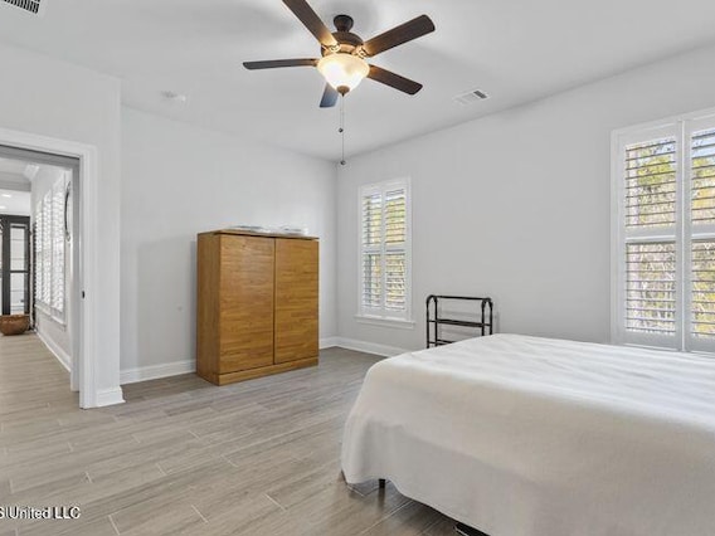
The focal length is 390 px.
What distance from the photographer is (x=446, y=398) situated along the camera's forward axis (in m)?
1.82

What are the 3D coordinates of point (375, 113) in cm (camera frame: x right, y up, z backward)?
(21, 169, -424)

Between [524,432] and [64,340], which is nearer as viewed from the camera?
[524,432]

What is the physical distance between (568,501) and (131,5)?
360 cm

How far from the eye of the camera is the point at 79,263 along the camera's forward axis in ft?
11.6

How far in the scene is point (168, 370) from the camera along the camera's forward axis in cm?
446

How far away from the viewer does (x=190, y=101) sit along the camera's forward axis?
4000 mm

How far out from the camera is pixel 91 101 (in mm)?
3436

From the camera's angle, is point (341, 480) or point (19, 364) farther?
point (19, 364)

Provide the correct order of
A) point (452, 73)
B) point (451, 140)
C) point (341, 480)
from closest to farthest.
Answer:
point (341, 480), point (452, 73), point (451, 140)

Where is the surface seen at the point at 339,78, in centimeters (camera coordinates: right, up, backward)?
(-11, 123, -252)

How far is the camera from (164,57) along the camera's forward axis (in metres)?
3.19

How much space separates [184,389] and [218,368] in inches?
14.4

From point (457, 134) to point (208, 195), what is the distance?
3104 mm

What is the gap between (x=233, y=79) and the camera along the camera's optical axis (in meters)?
3.54

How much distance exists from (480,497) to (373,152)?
4.78m

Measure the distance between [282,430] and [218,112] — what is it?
3.35 meters

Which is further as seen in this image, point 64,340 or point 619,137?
point 64,340

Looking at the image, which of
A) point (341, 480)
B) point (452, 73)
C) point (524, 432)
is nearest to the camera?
point (524, 432)

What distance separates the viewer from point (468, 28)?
2.71 m

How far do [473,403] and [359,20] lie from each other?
252 cm

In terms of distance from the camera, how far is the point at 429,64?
319 centimetres

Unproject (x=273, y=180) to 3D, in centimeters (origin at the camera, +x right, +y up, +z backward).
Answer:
(-116, 122, -544)
